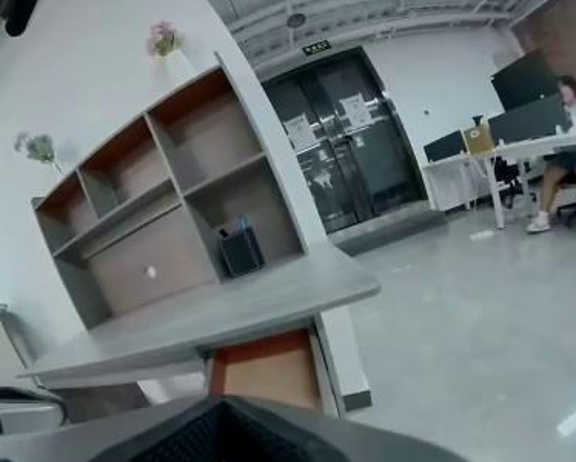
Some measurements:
- Need depth of the spot at column 316, row 231 from the camera.
(1) 0.744 m
(2) 1.512 m
- 1
- Need depth of the spot at column 34, row 241 from the camera.
(1) 0.479 m
(2) 1.114 m
(3) 0.731 m
- 3
- Need depth of the spot at column 339, row 159 from the camera.
(1) 12.790 m
(2) 3.197 m
(3) 8.057 m
(4) 5.076 m
- 2
- Need depth of the spot at column 316, row 165 from the camera.
(1) 3.215 m
(2) 6.084 m
- 1
